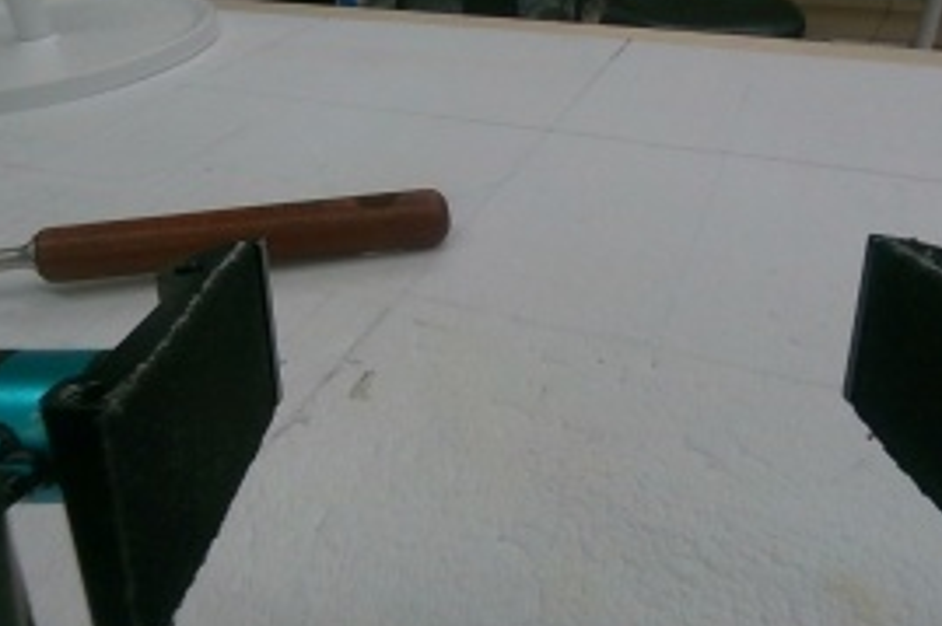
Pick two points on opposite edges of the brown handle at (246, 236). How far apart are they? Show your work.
Real size ≈ 12.5 cm
Opposite edges: (37, 258), (444, 216)
Size in the image = sqrt((444 - 37)^2 + (258 - 216)^2) = 409 px
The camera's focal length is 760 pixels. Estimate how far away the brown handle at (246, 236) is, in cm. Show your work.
Depth = focal length * real size / size in the image = 760 * 12.5 / 409 = 23.2 cm
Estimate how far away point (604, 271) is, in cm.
23.1
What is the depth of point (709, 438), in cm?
17.2
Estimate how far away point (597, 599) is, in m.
0.14
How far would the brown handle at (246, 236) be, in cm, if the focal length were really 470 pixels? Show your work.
Depth = focal length * real size / size in the image = 470 * 12.5 / 409 = 14.4 cm
